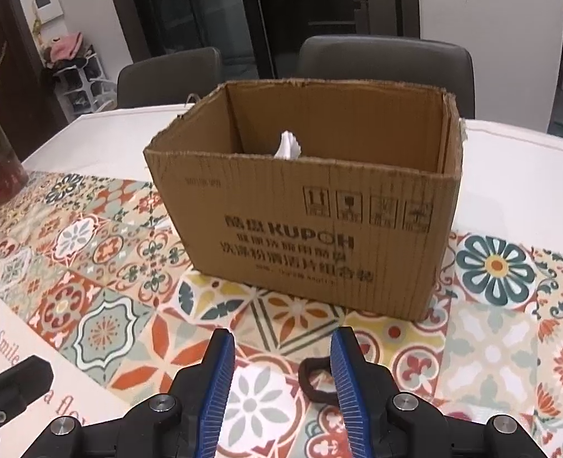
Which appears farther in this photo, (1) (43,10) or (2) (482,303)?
(1) (43,10)

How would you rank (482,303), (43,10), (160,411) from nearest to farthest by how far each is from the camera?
(160,411)
(482,303)
(43,10)

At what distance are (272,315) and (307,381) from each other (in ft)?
0.267

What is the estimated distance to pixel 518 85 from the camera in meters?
1.043

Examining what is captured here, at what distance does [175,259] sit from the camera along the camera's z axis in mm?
382

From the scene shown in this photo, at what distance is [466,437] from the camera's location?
0.065 meters

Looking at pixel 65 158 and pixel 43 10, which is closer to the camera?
pixel 65 158

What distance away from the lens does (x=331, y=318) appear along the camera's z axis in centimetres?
29.3

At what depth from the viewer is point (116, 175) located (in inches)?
22.26

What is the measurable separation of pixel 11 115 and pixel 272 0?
8.651 ft

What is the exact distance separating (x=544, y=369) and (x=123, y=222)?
531 millimetres

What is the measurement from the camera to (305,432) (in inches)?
8.74

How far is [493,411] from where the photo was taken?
0.654 ft

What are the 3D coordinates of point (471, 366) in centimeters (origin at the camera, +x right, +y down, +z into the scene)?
(15.6, 11.0, 23.2)

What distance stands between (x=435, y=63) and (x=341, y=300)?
1.730 ft

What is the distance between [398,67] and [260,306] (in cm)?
54.1

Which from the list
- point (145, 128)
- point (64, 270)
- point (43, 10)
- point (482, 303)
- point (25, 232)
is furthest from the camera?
point (43, 10)

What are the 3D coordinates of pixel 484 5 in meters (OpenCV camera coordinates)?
(0.747, -0.840, 0.901)

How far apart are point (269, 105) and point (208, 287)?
200mm

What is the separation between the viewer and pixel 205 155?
228 mm

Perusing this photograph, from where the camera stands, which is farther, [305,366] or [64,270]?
[64,270]

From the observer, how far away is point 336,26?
289.8 cm

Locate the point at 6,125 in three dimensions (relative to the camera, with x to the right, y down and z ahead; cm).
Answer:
(-168.1, -66.5, 152.7)
